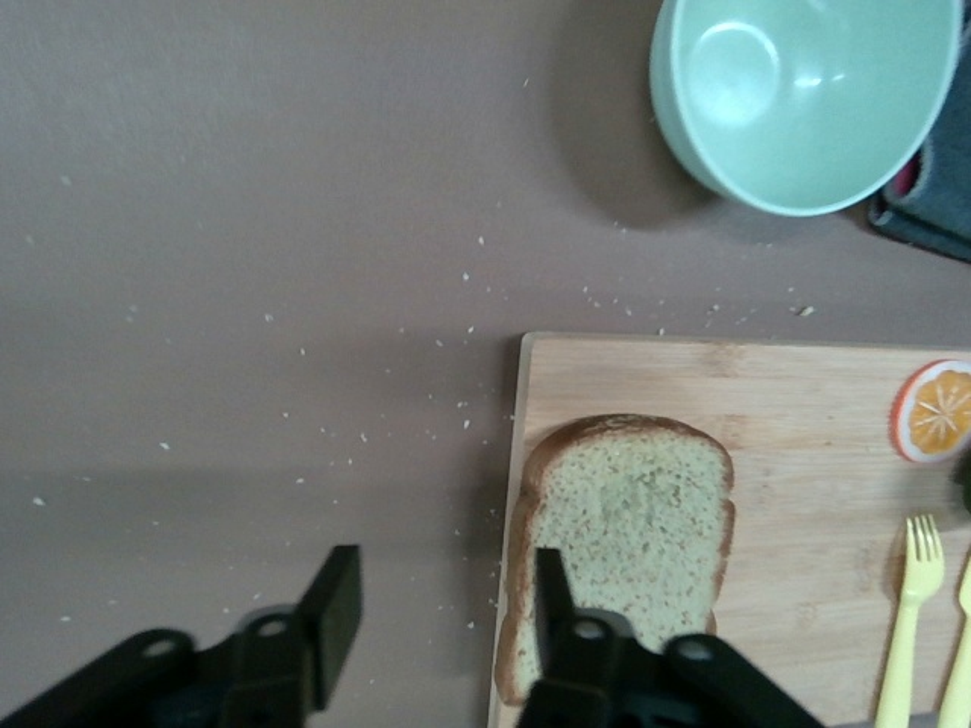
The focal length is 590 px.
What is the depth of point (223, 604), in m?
0.271
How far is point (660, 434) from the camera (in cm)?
26.4
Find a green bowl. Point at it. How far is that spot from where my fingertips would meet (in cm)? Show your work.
Where the fingertips would meet: at (450, 580), depth ≈ 16.4 cm
Green bowl: at (794, 105), depth ≈ 25.6 cm
Ahead = object depth - fingertip depth = 25.6 - 16.4 = 9.2 cm
Right of the fingertips ≈ 14.5 cm
Down from the fingertips ≈ -17.5 cm
Straight-line distance = √(ahead² + right² + down²) = √(9.2² + 14.5² + (-17.5)²) = 24.5 cm
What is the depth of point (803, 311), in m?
0.301
